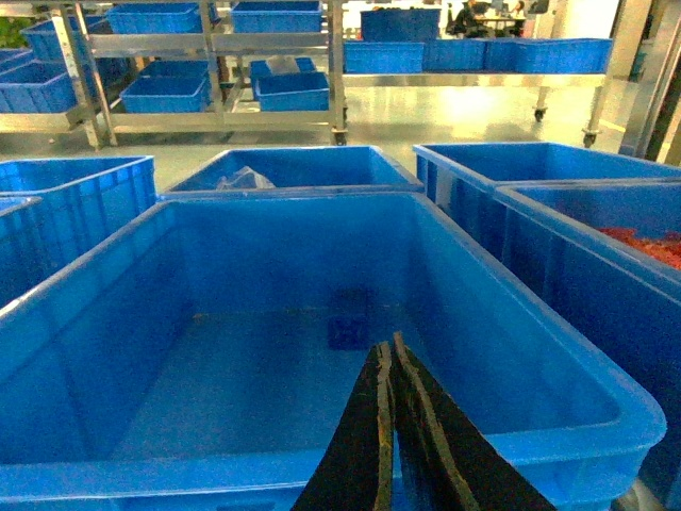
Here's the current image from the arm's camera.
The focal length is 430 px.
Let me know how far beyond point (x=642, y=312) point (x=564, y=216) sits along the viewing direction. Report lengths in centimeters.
Taking point (x=642, y=312) as the reference, point (x=564, y=216) is farther away by 10.4 centimetres.
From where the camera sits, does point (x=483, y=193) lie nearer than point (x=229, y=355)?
no
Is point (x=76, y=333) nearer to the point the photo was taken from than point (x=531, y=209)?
yes
